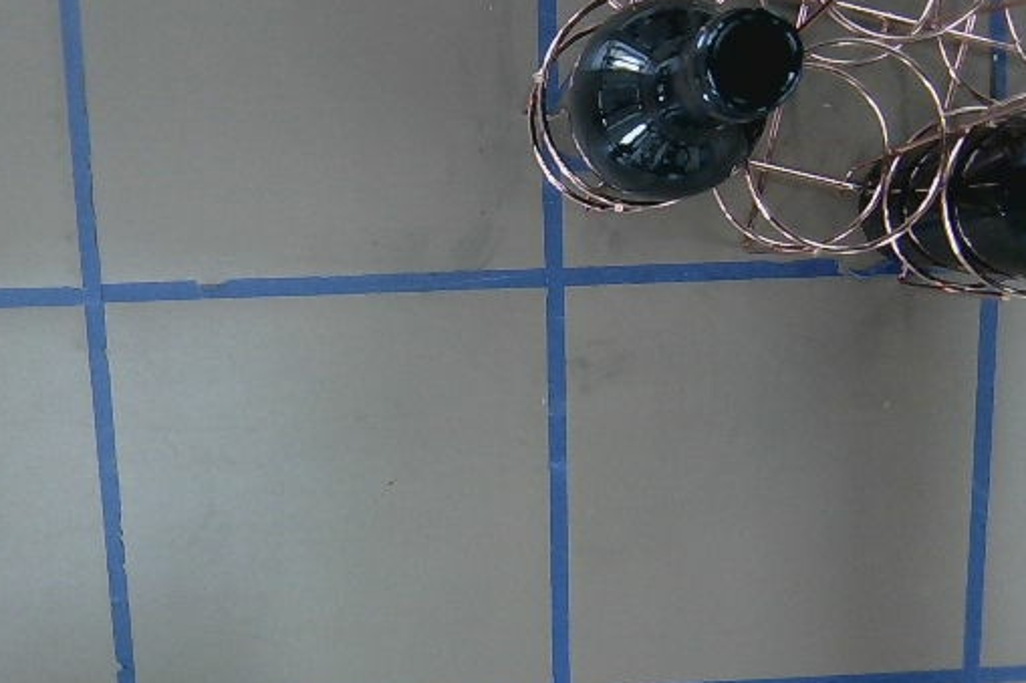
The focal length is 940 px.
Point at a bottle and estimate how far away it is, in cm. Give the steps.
Pixel: (666, 129)
Opposite edges: (592, 32), (754, 142)
Apparent size = √((754 - 592)² + (142 - 32)²) = 196 px
Real size ≈ 7.1 cm
Distance from the camera = focal length · real size / apparent size = 940 · 7.1 / 196 = 34.1 cm
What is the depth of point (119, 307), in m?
0.50
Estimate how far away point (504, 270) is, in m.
0.50
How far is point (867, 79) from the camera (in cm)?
48.9
